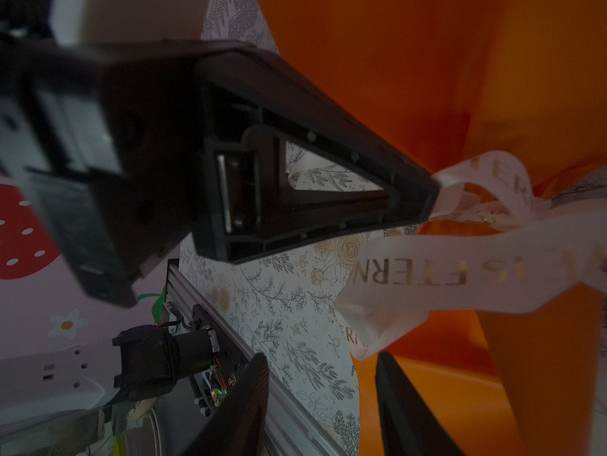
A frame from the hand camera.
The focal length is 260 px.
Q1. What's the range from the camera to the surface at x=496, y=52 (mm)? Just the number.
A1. 100

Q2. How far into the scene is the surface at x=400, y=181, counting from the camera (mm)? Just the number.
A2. 83

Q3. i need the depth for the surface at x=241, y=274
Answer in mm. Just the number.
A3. 410

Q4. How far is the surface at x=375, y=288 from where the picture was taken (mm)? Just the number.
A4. 94

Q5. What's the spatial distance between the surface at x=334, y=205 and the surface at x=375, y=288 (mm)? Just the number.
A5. 34

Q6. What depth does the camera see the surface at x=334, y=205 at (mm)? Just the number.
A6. 100

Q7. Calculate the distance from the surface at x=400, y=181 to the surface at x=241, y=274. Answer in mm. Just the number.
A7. 360

